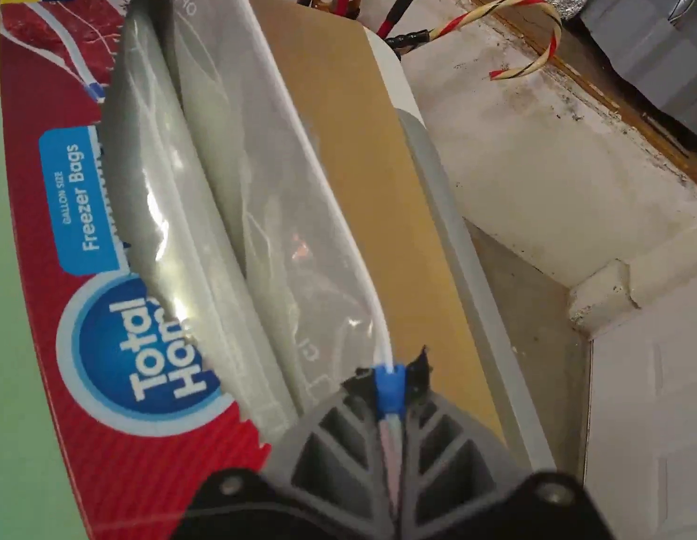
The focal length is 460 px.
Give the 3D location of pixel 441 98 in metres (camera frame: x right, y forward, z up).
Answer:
(0.262, 1.284, 0.494)

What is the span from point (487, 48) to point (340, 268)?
1224 mm

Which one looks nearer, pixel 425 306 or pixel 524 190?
pixel 425 306

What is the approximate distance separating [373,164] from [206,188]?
0.155 meters

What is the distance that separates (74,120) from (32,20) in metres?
0.089

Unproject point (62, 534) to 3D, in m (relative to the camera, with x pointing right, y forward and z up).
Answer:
(-0.103, 0.150, -0.094)

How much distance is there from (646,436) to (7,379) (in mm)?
1320

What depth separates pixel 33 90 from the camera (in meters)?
0.231

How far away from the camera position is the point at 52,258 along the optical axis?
0.195 m

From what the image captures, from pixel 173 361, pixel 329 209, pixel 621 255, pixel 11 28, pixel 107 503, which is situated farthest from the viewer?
pixel 621 255

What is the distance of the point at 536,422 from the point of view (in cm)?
24.8

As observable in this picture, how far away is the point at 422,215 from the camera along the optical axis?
1.002ft

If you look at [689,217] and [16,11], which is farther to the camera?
[689,217]

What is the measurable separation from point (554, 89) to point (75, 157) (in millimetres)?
1223

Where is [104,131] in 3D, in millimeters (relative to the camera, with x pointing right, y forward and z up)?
(-122, 224, 68)

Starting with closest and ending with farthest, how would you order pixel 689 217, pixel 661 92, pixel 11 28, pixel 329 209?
pixel 329 209 < pixel 11 28 < pixel 661 92 < pixel 689 217

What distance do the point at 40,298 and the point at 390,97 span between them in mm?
282

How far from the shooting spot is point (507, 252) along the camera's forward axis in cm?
156.6

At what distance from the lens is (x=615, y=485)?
106.5cm

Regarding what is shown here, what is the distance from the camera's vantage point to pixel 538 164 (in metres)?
1.310

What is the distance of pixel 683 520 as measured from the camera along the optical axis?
0.825 m

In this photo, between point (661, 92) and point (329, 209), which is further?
point (661, 92)

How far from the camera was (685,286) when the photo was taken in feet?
3.982
